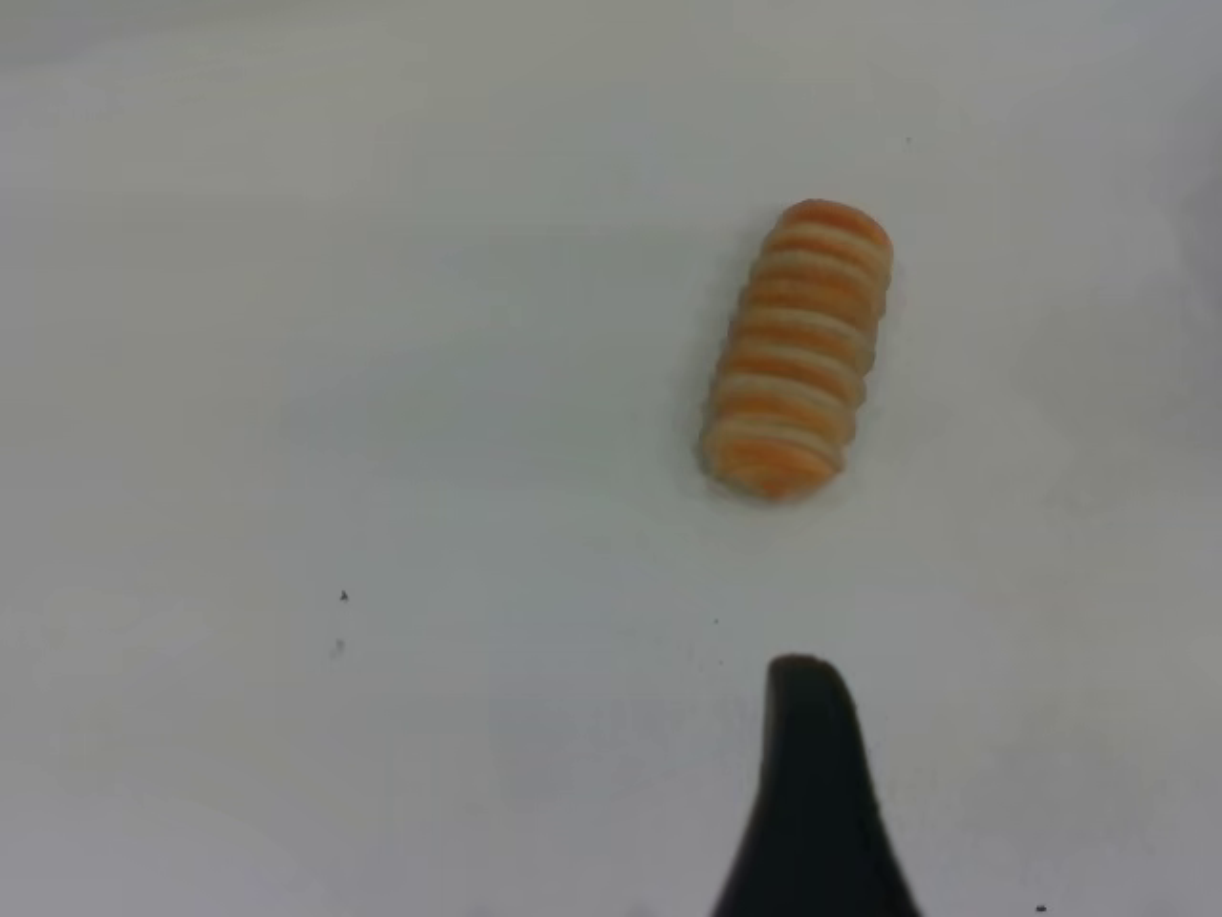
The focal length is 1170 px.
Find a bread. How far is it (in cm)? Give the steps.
Position in the image: (787, 396)
Edge pixels: (730, 332), (867, 368)
Size in pixels = sqrt((867 - 730)^2 + (368 - 332)^2) = 142 px
Real size: about 6.2 cm
Depth = focal length * real size / size in pixels = 1170 * 6.2 / 142 = 51.1 cm
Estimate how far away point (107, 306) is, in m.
0.530
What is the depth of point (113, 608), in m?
0.475
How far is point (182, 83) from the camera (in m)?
0.583
